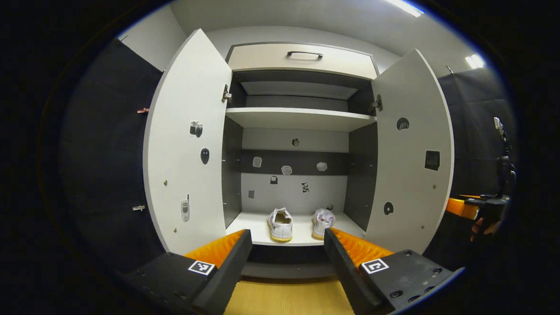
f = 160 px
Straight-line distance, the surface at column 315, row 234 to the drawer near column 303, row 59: 64.5 cm.
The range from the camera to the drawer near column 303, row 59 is 39.9 cm.
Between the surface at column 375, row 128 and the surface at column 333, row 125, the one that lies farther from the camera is the surface at column 333, row 125.
